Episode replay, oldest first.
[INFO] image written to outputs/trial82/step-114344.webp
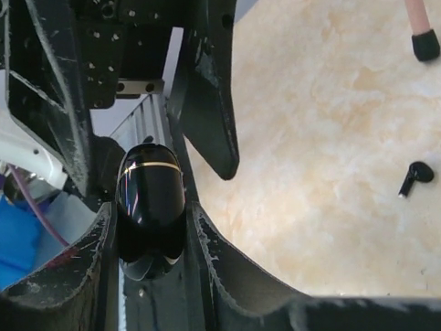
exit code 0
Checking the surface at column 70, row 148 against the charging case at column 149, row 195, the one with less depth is the charging case at column 149, row 195.
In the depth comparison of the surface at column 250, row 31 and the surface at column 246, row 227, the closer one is the surface at column 246, row 227.
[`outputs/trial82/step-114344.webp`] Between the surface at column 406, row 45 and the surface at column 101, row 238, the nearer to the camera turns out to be the surface at column 101, row 238.
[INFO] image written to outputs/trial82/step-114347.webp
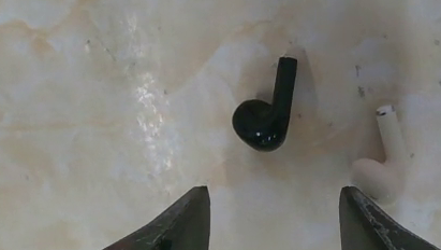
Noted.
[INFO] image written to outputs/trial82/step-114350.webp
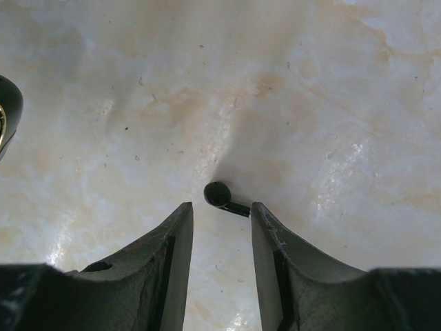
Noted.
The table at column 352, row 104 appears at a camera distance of 6.1 inches.
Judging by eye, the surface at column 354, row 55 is 5.9 inches from the camera.
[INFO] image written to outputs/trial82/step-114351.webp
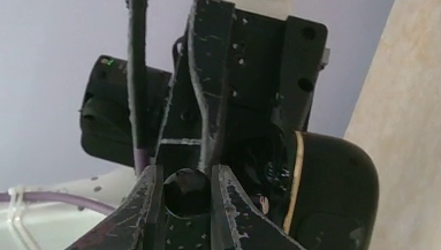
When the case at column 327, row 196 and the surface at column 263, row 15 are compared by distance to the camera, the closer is the case at column 327, row 196.
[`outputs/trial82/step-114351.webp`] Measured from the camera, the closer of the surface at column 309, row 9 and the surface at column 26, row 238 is the surface at column 26, row 238.
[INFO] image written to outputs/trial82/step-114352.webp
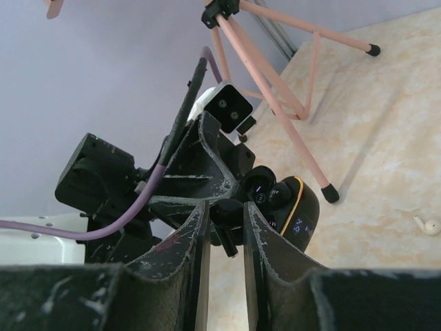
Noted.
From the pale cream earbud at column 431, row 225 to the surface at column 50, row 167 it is 25.7 inches.
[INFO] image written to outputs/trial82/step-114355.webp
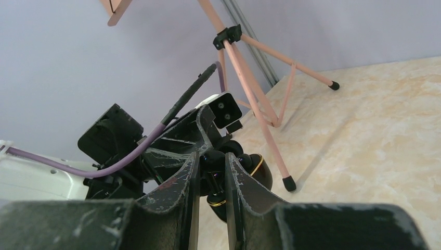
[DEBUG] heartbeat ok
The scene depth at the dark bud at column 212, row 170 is 5.7 inches.
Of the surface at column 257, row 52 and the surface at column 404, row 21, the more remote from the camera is the surface at column 257, row 52.
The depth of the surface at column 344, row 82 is 23.1 inches.
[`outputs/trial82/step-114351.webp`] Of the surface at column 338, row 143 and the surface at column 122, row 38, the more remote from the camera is the surface at column 122, row 38.
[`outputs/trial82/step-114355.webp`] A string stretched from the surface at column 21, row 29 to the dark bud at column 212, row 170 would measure 25.4 inches.
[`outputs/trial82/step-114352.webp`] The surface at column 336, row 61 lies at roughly 25.0 inches from the camera.
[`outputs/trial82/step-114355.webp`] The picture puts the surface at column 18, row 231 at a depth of 1.2 inches.
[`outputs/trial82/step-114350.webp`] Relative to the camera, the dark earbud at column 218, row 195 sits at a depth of 6.9 inches.
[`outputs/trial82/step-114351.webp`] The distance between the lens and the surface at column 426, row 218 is 17.7 inches.
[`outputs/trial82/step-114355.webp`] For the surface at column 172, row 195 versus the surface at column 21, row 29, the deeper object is the surface at column 21, row 29.
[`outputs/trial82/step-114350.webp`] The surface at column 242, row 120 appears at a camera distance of 6.6 inches.
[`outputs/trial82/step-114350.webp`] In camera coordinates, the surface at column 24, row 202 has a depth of 8.3 inches.
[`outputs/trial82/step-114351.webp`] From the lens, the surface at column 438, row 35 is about 20.8 inches away.
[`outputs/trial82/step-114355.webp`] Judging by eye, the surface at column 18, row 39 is 20.4 inches from the camera.
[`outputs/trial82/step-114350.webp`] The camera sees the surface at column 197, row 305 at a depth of 8.1 inches.
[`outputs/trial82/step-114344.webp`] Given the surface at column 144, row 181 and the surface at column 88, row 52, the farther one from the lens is the surface at column 88, row 52.
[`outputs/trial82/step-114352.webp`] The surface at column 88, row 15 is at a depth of 23.8 inches.
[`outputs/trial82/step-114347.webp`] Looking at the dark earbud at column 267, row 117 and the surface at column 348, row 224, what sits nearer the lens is the surface at column 348, row 224.
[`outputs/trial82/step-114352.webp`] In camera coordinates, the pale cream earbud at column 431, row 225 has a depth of 12.2 inches.
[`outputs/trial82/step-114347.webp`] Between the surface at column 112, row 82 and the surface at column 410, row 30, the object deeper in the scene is the surface at column 112, row 82.
